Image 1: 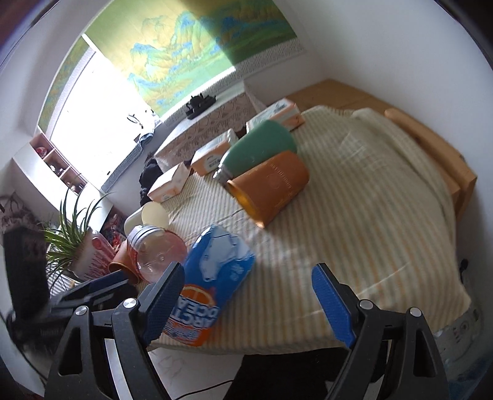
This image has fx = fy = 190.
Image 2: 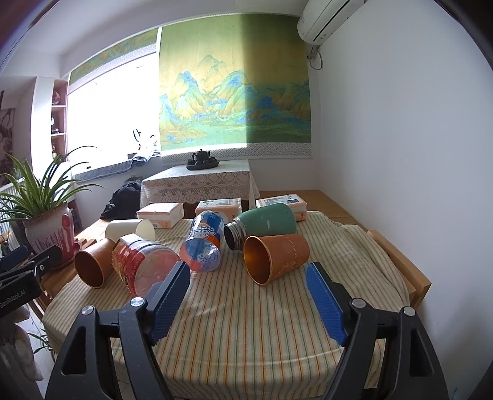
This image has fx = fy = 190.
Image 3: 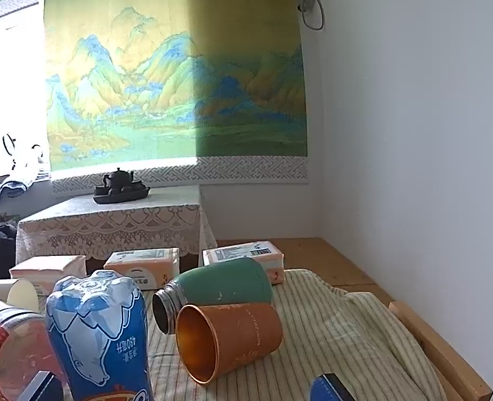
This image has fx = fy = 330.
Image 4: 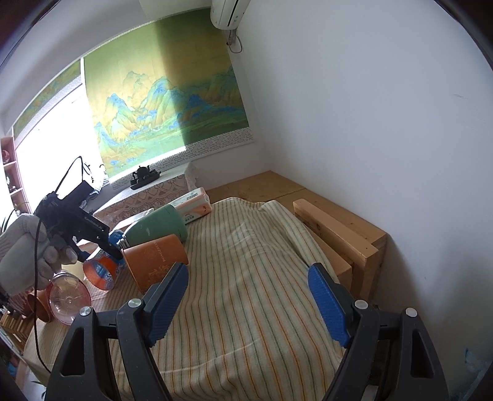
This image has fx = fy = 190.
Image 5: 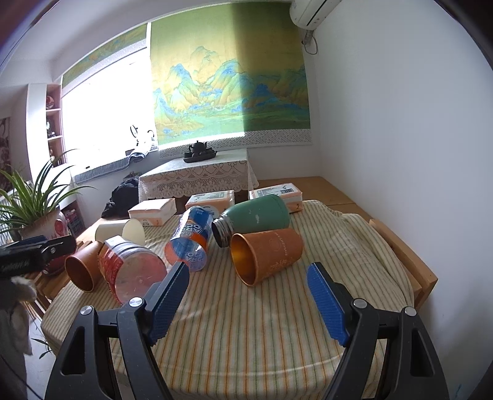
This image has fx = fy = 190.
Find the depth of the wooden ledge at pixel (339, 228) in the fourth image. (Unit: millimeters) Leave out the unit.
294
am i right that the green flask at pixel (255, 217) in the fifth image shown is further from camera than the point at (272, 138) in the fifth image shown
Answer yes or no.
No.
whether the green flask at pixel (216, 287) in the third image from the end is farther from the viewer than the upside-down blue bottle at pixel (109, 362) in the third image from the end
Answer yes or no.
Yes.
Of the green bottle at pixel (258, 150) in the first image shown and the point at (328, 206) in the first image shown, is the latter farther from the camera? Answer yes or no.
No.
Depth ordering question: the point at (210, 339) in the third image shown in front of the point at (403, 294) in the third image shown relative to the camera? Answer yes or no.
Yes.
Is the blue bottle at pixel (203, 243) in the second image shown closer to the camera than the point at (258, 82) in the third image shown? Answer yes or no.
Yes.
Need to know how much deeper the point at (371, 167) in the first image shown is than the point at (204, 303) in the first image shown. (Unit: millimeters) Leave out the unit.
34
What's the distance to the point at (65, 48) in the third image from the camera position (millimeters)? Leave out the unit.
1559
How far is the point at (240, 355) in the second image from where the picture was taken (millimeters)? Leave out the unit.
158
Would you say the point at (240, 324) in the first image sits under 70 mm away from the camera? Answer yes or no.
No.
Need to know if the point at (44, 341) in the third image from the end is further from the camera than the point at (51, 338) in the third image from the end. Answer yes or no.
Yes.
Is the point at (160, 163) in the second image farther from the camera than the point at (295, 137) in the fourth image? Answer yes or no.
Yes.
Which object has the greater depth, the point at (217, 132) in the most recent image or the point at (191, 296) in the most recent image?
point at (217, 132) in the most recent image
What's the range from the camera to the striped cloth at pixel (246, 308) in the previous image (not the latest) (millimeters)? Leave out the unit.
172
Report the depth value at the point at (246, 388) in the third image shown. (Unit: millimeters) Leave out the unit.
255
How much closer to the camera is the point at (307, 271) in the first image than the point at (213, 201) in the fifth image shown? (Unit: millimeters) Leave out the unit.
250
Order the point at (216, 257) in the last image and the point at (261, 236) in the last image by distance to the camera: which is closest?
point at (261, 236) in the last image
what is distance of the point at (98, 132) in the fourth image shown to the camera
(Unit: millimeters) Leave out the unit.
1264
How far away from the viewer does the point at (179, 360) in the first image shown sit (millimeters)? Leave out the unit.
827
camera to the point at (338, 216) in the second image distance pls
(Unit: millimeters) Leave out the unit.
1212
